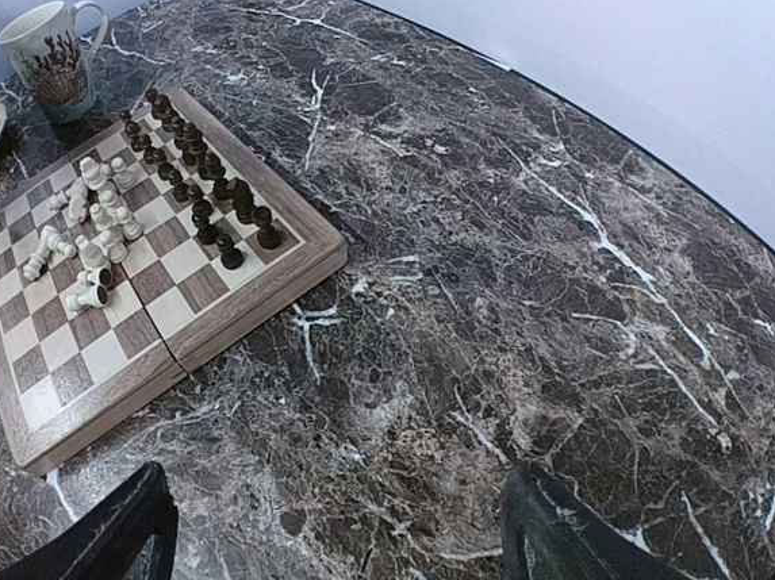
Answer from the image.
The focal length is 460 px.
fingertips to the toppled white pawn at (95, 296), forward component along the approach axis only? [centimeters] 19.7 cm
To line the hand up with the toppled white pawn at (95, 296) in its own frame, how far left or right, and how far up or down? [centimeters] 17.4 cm left, 6.8 cm down
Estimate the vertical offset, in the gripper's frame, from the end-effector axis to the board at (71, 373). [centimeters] 10.8 cm down
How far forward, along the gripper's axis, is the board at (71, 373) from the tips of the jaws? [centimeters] 15.6 cm
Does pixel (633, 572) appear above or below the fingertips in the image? below
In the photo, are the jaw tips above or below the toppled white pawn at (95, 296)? below
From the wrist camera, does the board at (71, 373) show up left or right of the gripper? left
